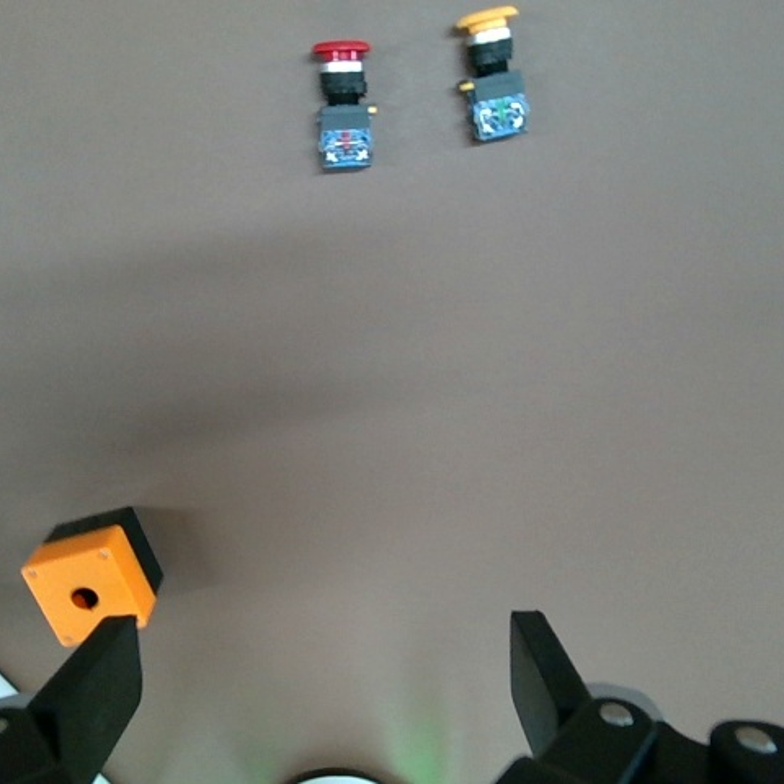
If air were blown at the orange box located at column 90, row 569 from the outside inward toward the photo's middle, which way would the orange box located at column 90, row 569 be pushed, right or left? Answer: Right
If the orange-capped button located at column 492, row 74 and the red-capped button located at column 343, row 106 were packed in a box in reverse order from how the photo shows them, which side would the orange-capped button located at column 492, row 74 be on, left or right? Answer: Left
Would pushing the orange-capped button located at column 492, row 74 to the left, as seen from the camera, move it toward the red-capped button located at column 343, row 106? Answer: Yes
